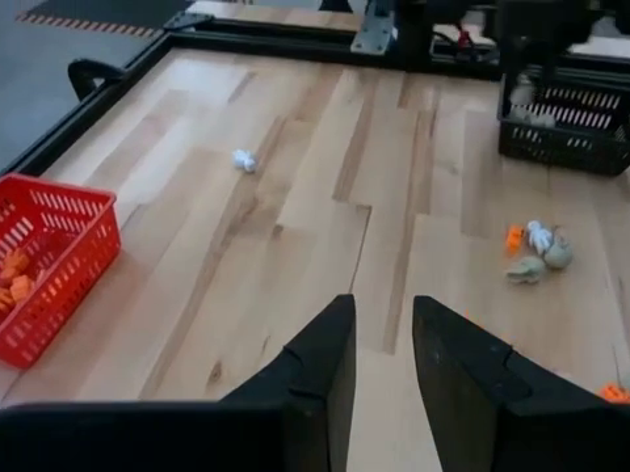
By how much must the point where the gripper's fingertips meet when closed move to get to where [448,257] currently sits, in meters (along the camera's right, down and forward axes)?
(0.103, 0.000, 0.269)

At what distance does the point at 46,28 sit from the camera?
275.8 cm

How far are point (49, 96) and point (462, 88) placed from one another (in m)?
2.323

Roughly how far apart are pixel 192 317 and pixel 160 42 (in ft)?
1.569

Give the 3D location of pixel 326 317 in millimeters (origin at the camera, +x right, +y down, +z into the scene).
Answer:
(3, 17, 90)

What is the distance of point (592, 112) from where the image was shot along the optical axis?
18.80 inches

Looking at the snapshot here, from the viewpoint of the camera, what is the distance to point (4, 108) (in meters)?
2.173

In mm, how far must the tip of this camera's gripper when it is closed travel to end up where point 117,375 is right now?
282

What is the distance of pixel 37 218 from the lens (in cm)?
41.1

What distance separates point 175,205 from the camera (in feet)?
1.440

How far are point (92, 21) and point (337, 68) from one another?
2.845 m

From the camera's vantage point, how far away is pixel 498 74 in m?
0.565

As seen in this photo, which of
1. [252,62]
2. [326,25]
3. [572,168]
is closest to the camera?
[572,168]

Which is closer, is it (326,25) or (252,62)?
(252,62)

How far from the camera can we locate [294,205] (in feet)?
1.414

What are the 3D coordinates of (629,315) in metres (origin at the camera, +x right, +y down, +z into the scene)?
(0.259, 0.065, 0.328)

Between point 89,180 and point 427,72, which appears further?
point 427,72

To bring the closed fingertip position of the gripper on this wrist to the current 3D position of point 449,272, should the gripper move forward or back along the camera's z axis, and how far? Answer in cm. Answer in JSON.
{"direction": "forward", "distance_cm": 25.8}

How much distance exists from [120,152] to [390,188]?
309 mm

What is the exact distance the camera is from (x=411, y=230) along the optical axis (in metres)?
0.402

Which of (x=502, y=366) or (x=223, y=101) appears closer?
(x=502, y=366)

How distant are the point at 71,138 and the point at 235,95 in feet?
0.660

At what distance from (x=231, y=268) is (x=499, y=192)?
0.280 m

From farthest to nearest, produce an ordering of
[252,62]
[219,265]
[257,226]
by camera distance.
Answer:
[252,62] → [257,226] → [219,265]

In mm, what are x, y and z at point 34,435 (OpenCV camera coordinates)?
(-23, 17, 37)

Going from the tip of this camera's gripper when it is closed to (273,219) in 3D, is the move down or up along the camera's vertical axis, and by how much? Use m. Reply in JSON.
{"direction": "up", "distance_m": 0.036}

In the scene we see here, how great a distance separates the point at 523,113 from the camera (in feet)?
1.634
